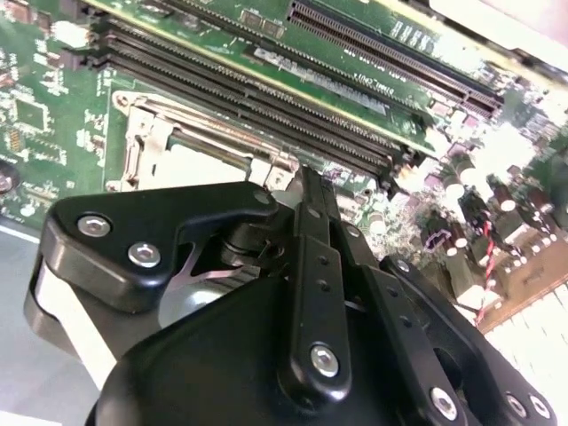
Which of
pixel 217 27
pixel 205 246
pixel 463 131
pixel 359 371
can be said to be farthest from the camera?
pixel 463 131

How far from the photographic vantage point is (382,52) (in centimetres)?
12.7

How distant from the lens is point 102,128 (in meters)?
0.173

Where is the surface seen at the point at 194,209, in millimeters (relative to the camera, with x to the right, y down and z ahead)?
(-23, -1, 93)

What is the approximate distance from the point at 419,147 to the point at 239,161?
84mm

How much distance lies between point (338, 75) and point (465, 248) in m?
0.119

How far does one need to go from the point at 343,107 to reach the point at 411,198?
0.077 m

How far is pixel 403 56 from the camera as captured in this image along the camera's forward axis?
0.127m

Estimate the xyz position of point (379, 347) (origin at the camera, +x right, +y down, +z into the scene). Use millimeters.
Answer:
(21, 30, 78)

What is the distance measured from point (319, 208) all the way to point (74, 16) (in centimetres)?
11.1

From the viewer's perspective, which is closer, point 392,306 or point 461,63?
point 392,306

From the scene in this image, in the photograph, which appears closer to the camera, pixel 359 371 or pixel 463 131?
pixel 359 371

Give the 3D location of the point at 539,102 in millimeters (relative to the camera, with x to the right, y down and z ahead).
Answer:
(103, -44, 140)

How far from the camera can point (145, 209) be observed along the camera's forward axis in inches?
3.30

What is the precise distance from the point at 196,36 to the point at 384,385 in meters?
0.115

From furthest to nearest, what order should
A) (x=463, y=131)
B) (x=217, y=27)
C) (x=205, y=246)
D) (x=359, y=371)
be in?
1. (x=463, y=131)
2. (x=217, y=27)
3. (x=205, y=246)
4. (x=359, y=371)

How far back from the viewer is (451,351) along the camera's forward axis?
95 mm

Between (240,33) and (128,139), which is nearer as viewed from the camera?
(240,33)

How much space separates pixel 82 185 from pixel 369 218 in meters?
0.162

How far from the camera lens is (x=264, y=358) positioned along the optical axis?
67mm

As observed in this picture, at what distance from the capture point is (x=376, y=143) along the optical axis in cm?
15.6

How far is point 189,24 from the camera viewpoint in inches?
4.69

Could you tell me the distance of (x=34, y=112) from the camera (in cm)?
17.3
